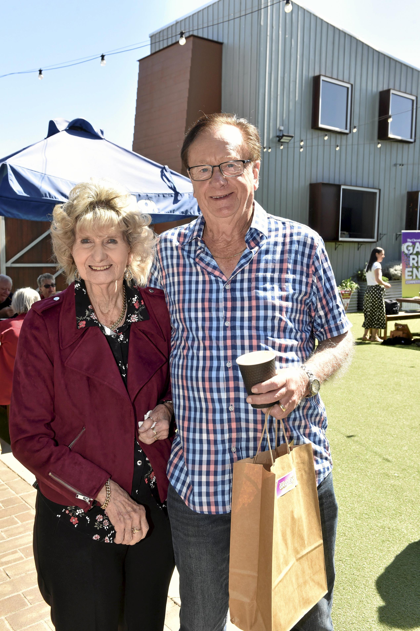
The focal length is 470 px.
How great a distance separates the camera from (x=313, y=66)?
13078 mm

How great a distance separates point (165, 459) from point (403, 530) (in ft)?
7.07

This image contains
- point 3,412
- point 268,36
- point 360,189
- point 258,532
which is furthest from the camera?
point 360,189

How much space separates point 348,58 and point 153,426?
15.1 m

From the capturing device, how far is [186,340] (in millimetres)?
1741

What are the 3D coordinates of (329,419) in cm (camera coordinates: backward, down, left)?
(-524, 115, -132)

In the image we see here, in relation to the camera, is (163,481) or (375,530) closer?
(163,481)

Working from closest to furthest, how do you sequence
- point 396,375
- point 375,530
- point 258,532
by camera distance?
point 258,532
point 375,530
point 396,375

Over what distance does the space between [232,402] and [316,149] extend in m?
13.2

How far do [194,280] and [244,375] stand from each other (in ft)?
1.68

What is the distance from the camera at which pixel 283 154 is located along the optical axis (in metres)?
12.9

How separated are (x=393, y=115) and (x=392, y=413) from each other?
12.6m

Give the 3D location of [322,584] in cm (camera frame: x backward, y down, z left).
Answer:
(-153, 87, -36)

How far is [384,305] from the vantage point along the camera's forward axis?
958cm

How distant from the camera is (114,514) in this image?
159cm

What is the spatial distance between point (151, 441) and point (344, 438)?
11.5 ft

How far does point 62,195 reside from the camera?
149 inches

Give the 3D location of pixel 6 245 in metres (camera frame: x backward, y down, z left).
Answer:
(-9.50, -1.40, 4.06)

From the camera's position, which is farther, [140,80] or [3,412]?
[140,80]

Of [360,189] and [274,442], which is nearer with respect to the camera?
[274,442]

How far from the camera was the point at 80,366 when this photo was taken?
5.42 feet

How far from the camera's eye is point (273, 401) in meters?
1.39

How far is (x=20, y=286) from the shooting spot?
9.91 m
